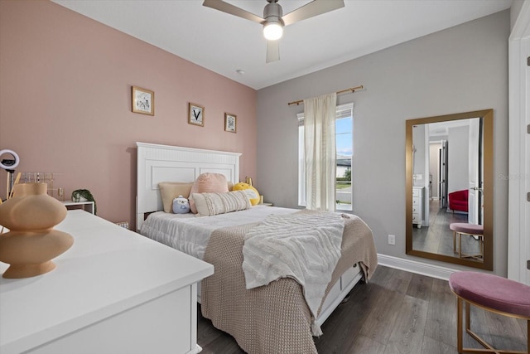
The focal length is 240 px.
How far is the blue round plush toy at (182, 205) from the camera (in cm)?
270.1
